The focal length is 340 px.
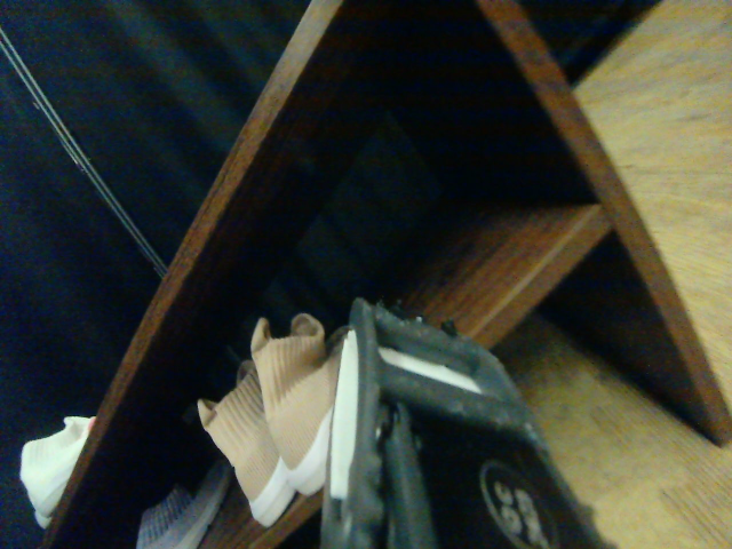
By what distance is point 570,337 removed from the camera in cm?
26.8

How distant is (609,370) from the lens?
9.06 inches

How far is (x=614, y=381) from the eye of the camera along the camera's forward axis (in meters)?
0.223

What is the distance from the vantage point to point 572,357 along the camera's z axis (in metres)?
0.255

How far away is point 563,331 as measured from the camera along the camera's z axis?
277 millimetres
